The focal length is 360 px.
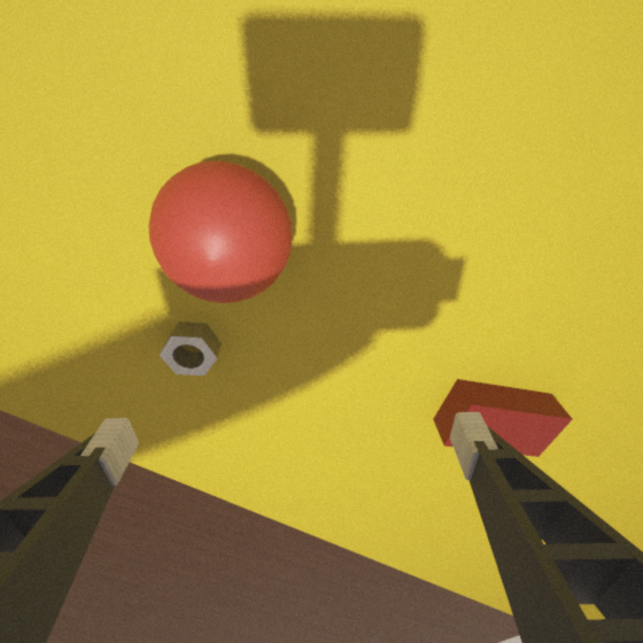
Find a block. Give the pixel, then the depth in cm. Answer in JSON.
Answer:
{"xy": [505, 413], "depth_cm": 27.3}

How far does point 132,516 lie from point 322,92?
234.4cm

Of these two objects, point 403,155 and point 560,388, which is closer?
point 403,155

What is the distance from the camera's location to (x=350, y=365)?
27.3 cm

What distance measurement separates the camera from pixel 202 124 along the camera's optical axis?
7.06 inches

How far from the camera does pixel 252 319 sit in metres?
0.245

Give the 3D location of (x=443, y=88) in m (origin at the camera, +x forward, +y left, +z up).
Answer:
(0.177, -0.060, 0.114)

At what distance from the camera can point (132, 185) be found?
193 millimetres

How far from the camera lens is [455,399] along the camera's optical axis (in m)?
0.286

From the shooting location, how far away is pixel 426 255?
0.743 feet

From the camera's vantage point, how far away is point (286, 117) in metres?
0.180

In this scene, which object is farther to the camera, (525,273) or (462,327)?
(462,327)

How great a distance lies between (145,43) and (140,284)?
0.124 m

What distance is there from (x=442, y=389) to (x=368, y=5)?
0.819 feet

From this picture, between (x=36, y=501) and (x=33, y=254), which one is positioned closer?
(x=36, y=501)

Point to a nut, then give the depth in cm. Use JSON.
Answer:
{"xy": [186, 357], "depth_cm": 25.0}

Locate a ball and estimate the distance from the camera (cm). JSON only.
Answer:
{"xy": [219, 231], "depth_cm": 14.5}

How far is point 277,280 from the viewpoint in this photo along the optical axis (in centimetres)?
23.0

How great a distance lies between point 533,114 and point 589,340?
0.177 metres

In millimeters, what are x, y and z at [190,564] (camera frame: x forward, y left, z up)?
(2281, 832, -1536)
